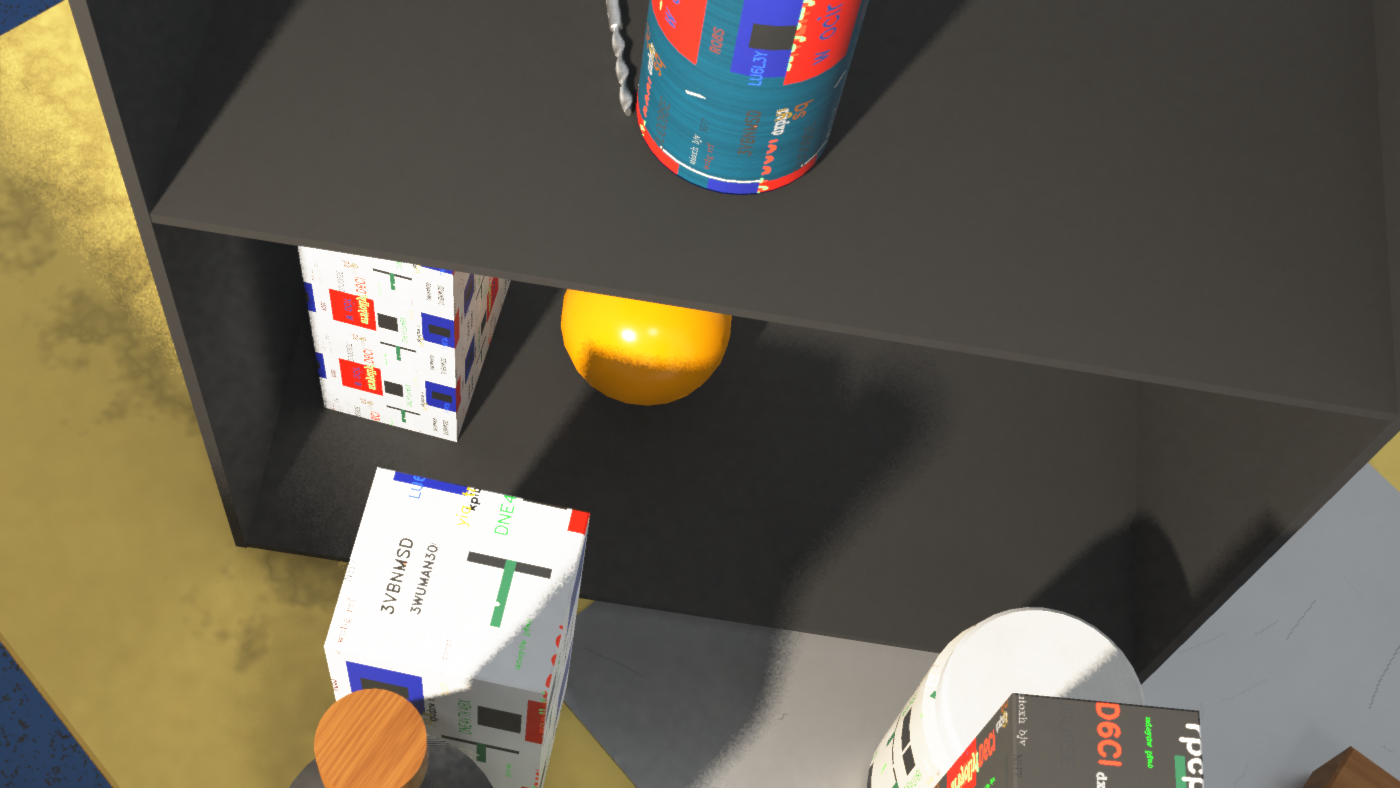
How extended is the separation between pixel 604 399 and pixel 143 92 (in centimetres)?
35.7

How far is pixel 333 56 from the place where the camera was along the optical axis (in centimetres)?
62.1

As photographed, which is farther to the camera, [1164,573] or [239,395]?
[1164,573]

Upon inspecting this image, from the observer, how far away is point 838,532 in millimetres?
862

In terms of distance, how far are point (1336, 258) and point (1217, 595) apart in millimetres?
176

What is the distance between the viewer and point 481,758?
699 mm

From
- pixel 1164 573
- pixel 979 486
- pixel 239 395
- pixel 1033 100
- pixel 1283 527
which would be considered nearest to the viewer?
pixel 1033 100

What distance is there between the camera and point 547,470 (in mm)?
861

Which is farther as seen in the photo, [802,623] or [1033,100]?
[802,623]

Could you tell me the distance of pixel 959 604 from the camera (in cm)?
85.2

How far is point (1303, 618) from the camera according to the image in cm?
87.3

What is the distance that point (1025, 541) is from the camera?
0.87 meters

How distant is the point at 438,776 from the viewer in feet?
1.86

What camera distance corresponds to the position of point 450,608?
625 millimetres

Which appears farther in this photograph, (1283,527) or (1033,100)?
(1283,527)

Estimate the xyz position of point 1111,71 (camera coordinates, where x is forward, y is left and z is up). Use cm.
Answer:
(65.4, -14.6, 11.4)

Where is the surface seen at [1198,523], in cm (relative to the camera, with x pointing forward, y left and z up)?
(78.7, -21.2, -5.5)

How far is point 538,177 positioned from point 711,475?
28.9 centimetres

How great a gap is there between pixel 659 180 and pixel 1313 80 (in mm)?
242

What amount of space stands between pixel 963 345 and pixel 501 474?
320mm

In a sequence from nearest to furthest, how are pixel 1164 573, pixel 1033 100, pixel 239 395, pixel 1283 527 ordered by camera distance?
pixel 1033 100 → pixel 1283 527 → pixel 239 395 → pixel 1164 573

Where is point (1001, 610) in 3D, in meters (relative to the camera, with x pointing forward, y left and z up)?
(0.853, -0.139, -0.100)

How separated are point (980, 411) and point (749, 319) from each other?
0.398 feet
